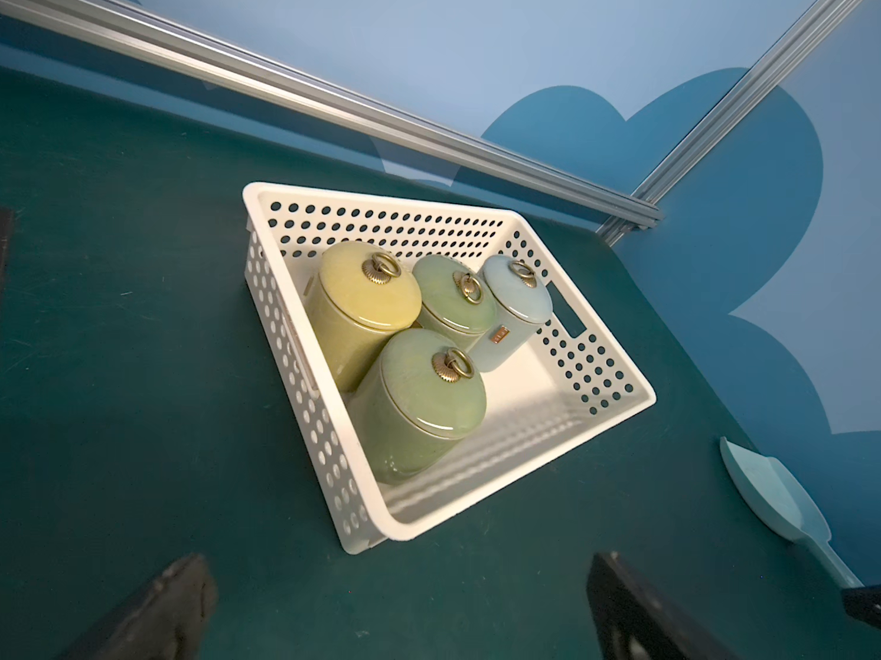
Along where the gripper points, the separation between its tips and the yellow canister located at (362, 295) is 18 cm.
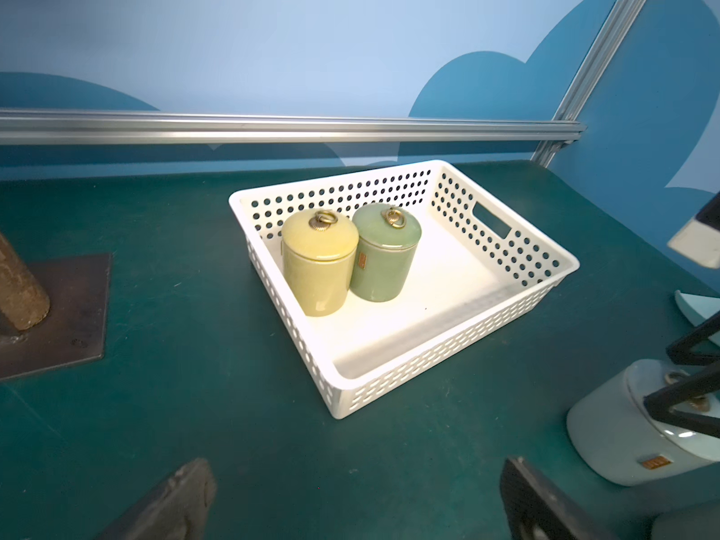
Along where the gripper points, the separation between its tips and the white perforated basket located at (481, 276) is 33 cm.
